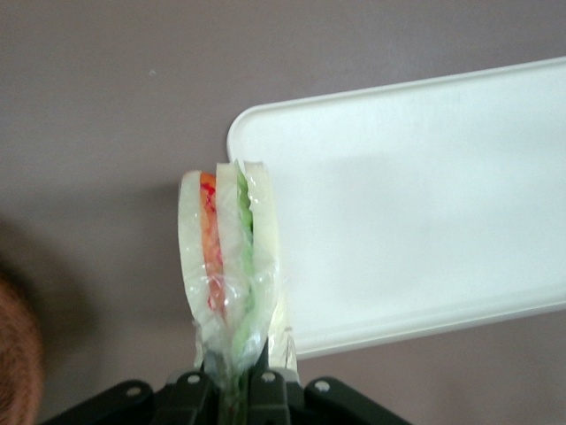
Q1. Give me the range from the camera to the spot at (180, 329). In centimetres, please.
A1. It's roughly 37.2 cm from the lens.

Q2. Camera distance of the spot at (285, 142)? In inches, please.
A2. The spot at (285, 142) sits about 13.2 in away.

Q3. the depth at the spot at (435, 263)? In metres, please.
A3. That's 0.376 m.

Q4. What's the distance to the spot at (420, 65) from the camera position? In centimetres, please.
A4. It's 33.4 cm away.

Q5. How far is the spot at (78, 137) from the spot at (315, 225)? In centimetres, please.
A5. They're about 24.5 cm apart.

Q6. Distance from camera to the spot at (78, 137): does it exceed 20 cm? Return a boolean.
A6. true

